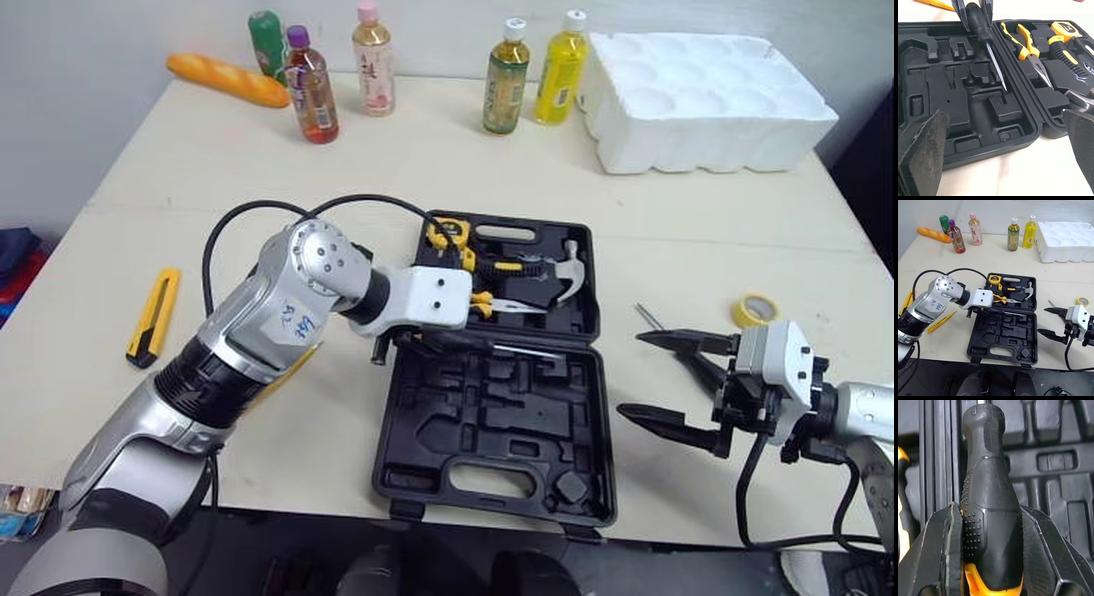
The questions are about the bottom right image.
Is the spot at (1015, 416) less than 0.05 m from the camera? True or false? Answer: False.
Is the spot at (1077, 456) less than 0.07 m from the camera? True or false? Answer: False.
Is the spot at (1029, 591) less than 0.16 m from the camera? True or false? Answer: True.
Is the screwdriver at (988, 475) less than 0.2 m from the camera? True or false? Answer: True.
